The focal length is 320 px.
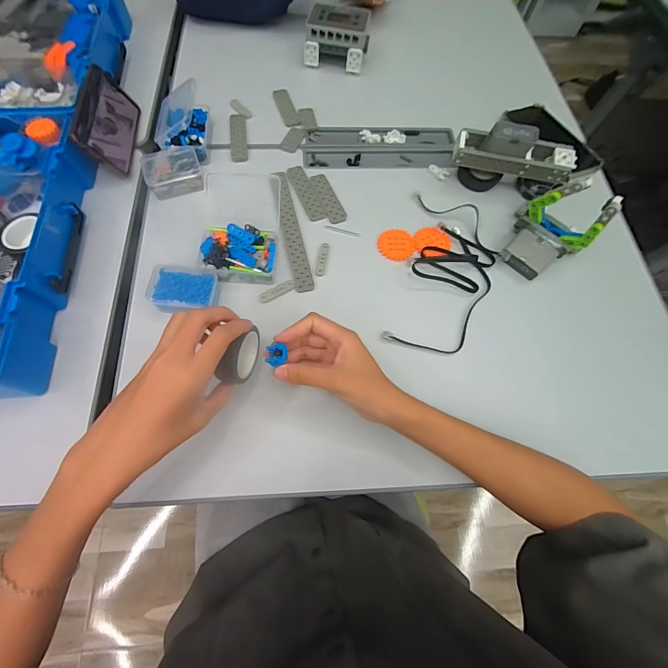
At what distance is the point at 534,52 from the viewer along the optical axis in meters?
0.63

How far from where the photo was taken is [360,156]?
513 millimetres

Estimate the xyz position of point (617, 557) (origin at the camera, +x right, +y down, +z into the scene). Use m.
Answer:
(0.227, 0.179, 0.262)

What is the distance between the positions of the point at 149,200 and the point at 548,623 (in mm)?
630

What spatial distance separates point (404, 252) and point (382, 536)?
1.163 feet

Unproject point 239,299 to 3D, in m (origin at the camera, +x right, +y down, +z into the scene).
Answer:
(-0.122, -0.044, 0.402)

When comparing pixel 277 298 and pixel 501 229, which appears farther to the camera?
pixel 501 229

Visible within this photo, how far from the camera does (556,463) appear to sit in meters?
0.31

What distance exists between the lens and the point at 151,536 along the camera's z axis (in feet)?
2.60

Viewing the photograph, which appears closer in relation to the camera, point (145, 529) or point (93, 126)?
point (93, 126)

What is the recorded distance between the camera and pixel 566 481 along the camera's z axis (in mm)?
306

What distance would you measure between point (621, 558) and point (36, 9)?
1042 mm

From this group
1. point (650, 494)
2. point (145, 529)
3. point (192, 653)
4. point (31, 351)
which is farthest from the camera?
point (650, 494)

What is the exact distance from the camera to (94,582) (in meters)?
0.73

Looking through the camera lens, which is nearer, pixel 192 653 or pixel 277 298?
pixel 192 653

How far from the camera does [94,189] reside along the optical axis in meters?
0.45

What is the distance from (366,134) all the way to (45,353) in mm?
541

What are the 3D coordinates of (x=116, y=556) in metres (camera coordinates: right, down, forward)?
(-0.552, 0.562, 0.764)

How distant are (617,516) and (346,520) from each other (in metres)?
0.28

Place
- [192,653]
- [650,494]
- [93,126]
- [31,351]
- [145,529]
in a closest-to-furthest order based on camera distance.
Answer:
1. [192,653]
2. [31,351]
3. [93,126]
4. [145,529]
5. [650,494]

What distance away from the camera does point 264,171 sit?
1.558 ft

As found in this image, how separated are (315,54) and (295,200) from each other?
31.2 centimetres

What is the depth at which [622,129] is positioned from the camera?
113.1 cm
